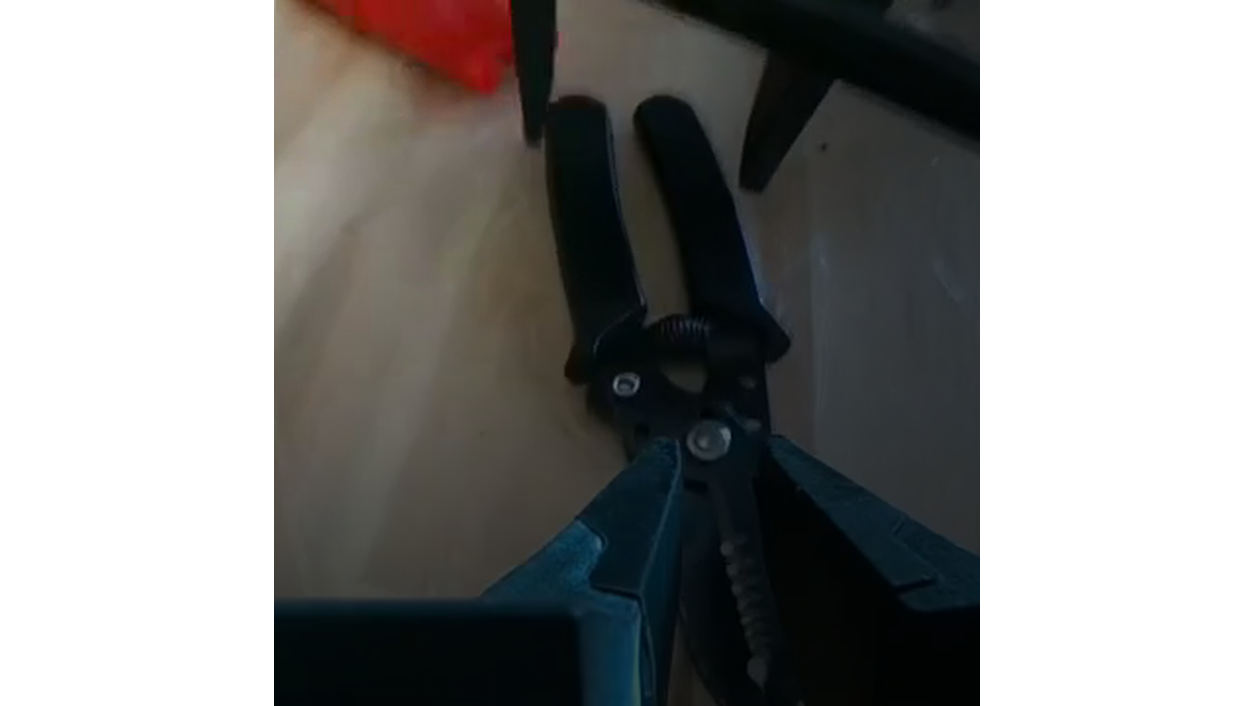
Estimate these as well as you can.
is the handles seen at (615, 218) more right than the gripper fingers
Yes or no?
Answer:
No
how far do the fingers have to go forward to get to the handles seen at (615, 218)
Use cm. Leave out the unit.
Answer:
6.7
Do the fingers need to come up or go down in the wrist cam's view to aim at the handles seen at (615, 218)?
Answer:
up
